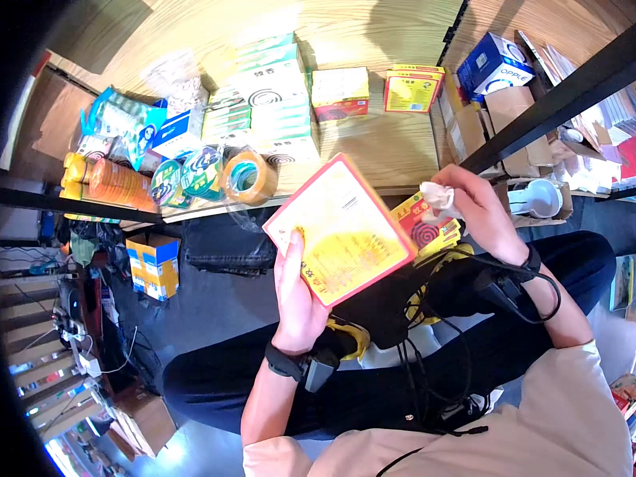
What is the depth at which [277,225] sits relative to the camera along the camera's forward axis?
0.290 meters

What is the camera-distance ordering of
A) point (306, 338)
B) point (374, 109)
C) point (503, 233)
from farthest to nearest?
1. point (374, 109)
2. point (306, 338)
3. point (503, 233)

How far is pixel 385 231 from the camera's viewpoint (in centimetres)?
23.5

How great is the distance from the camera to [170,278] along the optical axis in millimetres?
804

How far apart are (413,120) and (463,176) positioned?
0.440 m

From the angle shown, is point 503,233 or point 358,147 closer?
point 503,233

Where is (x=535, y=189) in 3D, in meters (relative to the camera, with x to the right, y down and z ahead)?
(0.535, -0.136, 0.426)

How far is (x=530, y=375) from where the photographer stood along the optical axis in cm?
22.8

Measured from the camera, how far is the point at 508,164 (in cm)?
38.3

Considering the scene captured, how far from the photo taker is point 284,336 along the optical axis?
11.08 inches

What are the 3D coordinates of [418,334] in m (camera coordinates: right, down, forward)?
(0.284, 0.279, 0.627)

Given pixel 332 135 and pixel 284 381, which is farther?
pixel 332 135

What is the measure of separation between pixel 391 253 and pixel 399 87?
0.498 meters

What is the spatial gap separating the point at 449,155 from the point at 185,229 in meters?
0.920

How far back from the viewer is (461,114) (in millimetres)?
435

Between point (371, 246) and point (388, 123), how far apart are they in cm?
50.4

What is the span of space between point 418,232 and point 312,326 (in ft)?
1.250

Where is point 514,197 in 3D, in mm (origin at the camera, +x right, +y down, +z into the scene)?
(459, -107, 439)

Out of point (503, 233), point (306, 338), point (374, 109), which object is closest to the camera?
point (503, 233)

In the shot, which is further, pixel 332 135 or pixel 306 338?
pixel 332 135

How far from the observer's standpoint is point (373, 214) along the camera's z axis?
9.30 inches

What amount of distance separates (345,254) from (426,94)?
52.8cm

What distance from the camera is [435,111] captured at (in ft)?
1.908
